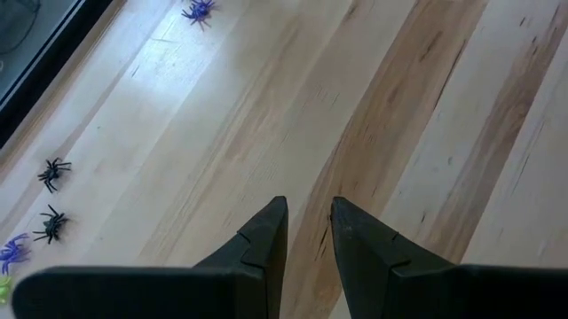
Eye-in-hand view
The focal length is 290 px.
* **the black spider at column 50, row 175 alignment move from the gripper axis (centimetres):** left by 22.6, then down by 4.6
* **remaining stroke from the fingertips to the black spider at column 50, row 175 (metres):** 0.143
